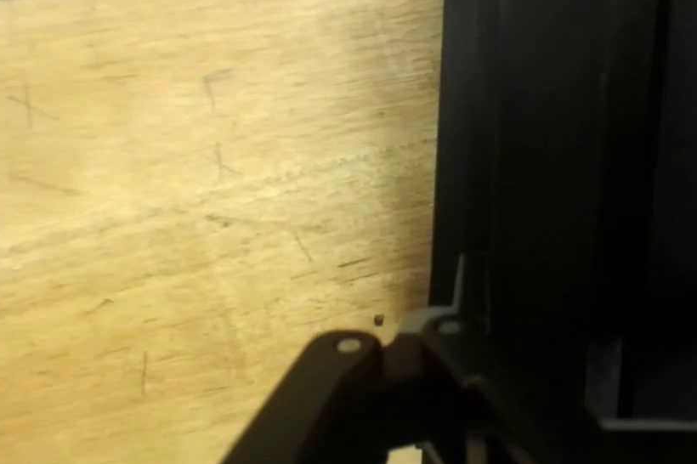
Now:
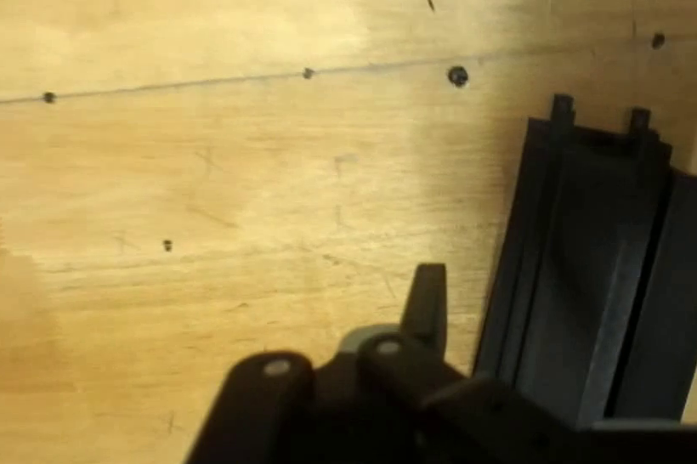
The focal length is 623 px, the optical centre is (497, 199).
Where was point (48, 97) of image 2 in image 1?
out of view
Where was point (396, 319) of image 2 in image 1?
[318, 291]
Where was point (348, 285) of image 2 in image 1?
[246, 254]
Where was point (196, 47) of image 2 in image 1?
out of view
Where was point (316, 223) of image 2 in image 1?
[191, 172]
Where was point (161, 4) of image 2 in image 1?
out of view
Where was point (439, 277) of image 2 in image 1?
on the gripper
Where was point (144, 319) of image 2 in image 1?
out of view
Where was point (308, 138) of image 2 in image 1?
[163, 56]
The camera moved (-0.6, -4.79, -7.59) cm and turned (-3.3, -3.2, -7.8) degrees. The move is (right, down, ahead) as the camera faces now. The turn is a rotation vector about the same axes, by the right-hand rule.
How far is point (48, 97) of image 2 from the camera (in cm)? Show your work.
Same point in image 1: out of view, so can't triangulate
Depth by eye: about 29.7 cm
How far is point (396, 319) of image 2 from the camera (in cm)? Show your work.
Same point in image 1: (318, 291)
Lens distortion: small
With the camera's turn undone = (318, 291) rotated by (3.3, 3.2, 7.8) degrees = (348, 231)
Shift in y = 231 - 319 = -88 px
Pixels from centre = 231 - 199 = 32 px
Depth = (focal length * move down - pixels from centre * move ahead) / shift = (623 * (-4.79) - 32 * (-7.59)) / (-88) = (-2984.17 - (-242.88)) / (-88) = -2741.29 / (-88) = 31.2 cm
